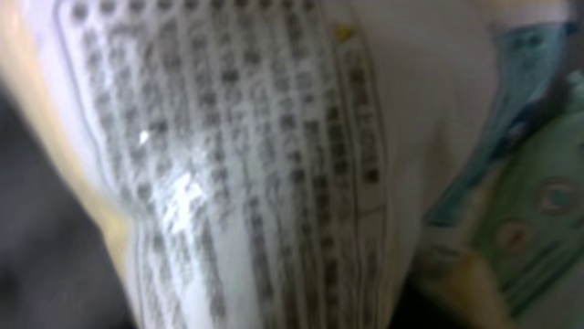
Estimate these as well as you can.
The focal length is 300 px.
how about the surface at [192, 277], is it farther than 10 cm from the camera
(Y/N)

N

please estimate depth for the surface at [15, 133]

8.9 cm

How far does the camera sit from the surface at [20, 262]?

9.1 cm

For this image, determine the depth of the surface at [13, 244].

9.0 cm

How far is it from the surface at [45, 288] over to the surface at [192, 277]?

7.3 cm

How far into the scene is the surface at [82, 229], counting from the camera?

9.4 cm

